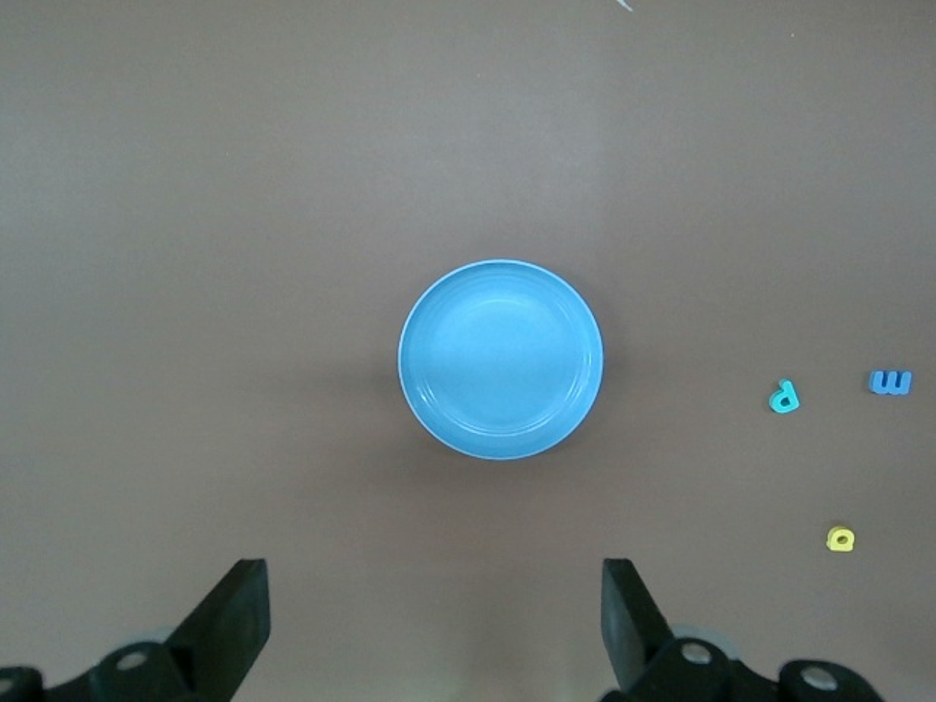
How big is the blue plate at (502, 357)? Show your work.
Real size ≈ 19.5 cm
Opposite edges: (398, 359), (601, 359)
Apparent size = 601 − 398 = 203 px
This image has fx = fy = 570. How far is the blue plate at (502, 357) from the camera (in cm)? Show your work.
Distance from the camera = focal length × real size / apparent size = 570 × 19.5 / 203 = 54.8 cm
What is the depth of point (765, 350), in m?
0.562
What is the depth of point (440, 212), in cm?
54.2
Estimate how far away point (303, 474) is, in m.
0.595
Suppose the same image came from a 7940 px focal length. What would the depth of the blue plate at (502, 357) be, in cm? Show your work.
Distance from the camera = focal length × real size / apparent size = 7940 × 19.5 / 203 = 762.7 cm
